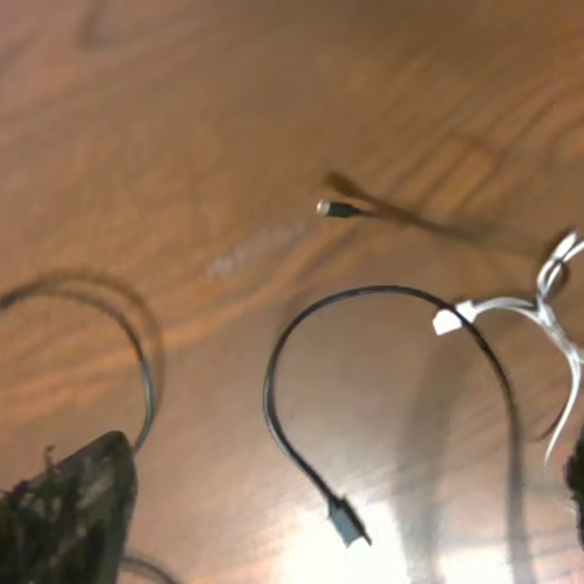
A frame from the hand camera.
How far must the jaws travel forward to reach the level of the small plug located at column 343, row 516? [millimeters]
around 211 mm
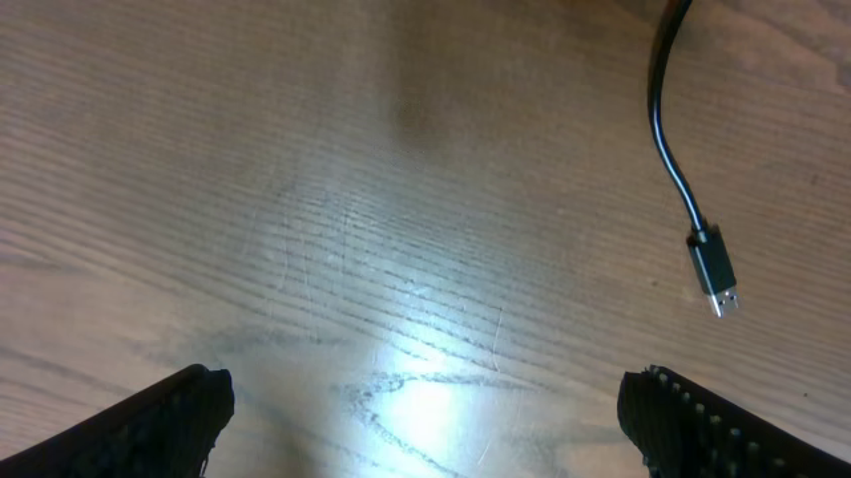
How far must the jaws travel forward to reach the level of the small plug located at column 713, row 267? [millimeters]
around 114 mm
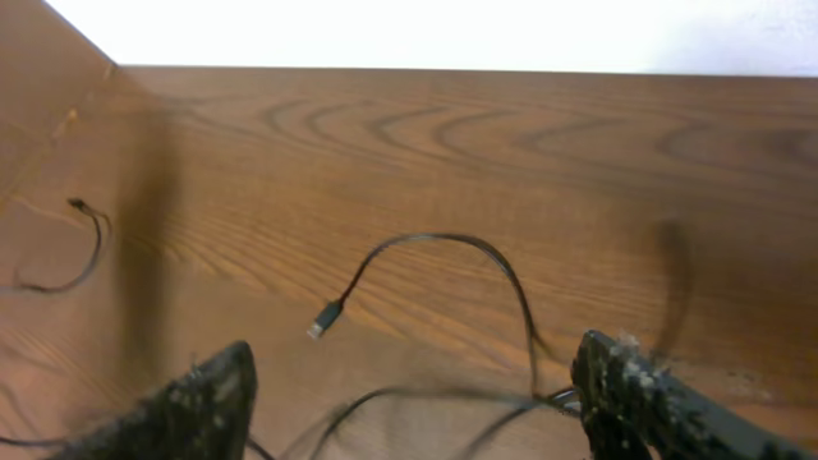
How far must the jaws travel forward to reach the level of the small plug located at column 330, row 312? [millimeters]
around 296 mm
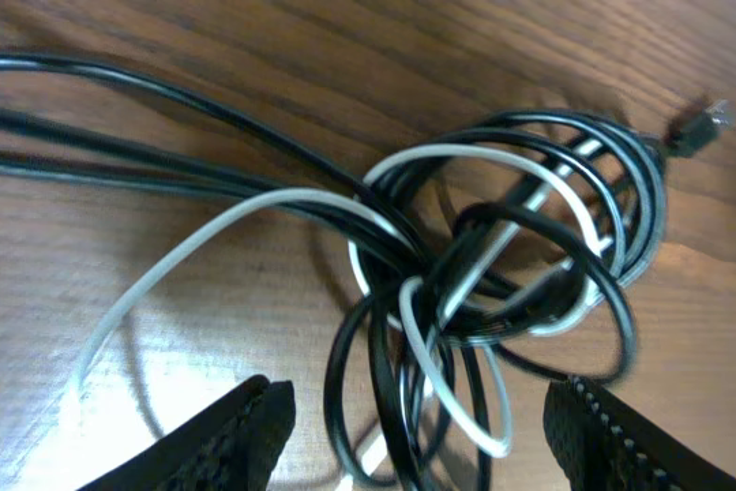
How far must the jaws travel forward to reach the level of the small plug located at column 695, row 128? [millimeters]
around 137 mm
